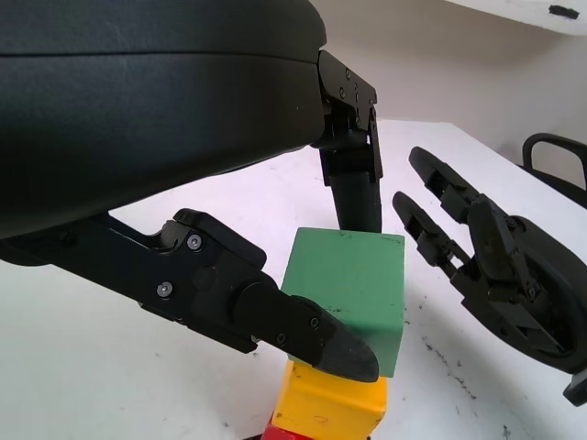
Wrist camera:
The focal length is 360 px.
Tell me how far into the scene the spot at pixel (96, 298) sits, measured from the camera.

It's roughly 27.9 centimeters from the lens.

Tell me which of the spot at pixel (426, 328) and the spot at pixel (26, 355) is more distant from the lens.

Probably the spot at pixel (426, 328).

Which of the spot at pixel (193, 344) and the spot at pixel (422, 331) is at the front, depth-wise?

That would be the spot at pixel (193, 344).

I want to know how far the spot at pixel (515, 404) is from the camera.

It's 30.6 centimeters away.

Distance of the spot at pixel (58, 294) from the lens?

It's about 27.6 centimeters away.

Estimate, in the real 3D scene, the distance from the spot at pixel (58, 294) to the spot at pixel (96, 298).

About 2.9 centimeters.

